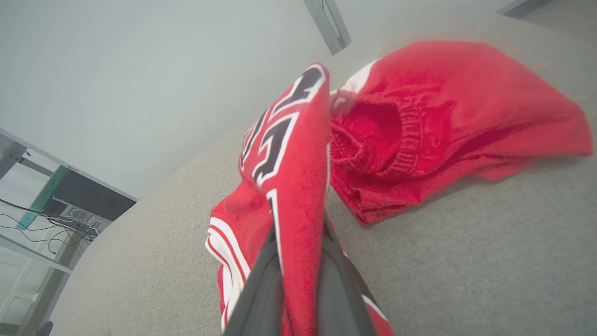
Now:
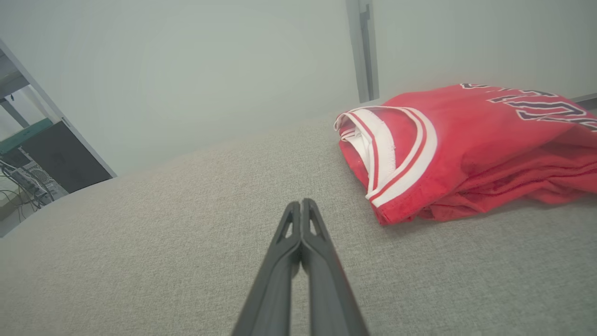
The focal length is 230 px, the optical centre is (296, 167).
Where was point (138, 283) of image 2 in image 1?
[147, 319]
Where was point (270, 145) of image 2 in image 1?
[232, 154]
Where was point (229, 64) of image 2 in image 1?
[185, 65]
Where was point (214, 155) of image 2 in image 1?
[190, 174]
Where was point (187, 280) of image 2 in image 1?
[177, 313]
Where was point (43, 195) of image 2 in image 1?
[90, 229]
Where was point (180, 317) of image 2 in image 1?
out of view
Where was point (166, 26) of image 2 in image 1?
[110, 51]
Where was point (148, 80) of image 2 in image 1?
[120, 108]
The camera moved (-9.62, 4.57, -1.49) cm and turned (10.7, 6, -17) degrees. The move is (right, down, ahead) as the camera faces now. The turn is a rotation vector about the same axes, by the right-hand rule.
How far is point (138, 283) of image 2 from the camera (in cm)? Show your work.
Same point in image 1: (147, 319)
Lens distortion: small
Without the rotation = (147, 319) rotated by (-10.7, -6, 17) degrees = (28, 338)
Disparity in x = 28 − 138 = -110 px
Pixels from centre = 28 − 296 = -268 px
Depth = (focal length × move right − pixels from centre × move ahead) ÷ disparity = (230 × (-9.62) − (-268) × (-1.49)) ÷ (-110) = (-2212.6 − 399.32) ÷ (-110) = -2611.92 ÷ (-110) = 23.7 cm
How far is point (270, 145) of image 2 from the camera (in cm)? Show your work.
Same point in image 1: (232, 154)
Lens distortion: small
Without the rotation = (232, 154) rotated by (-10.7, -6, 17) degrees = (206, 174)
Disparity in x = 206 − 270 = -64 px
Pixels from centre = 206 − 296 = -90 px
Depth = (focal length × move right − pixels from centre × move ahead) ÷ disparity = (230 × (-9.62) − (-90) × (-1.49)) ÷ (-64) = (-2212.6 − 134.1) ÷ (-64) = -2346.7 ÷ (-64) = 36.7 cm
